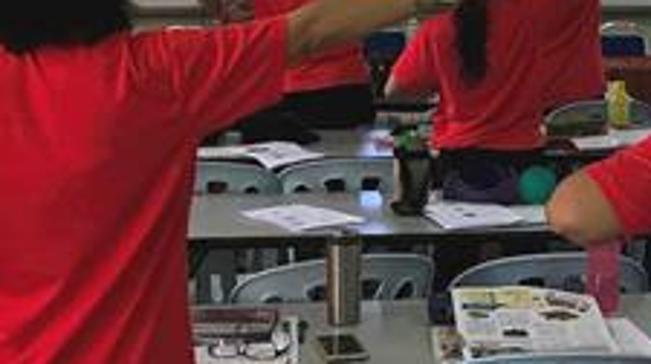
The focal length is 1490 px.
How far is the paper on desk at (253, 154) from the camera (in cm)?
461.7
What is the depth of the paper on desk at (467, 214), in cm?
376.7
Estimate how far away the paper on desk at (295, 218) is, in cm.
376.7
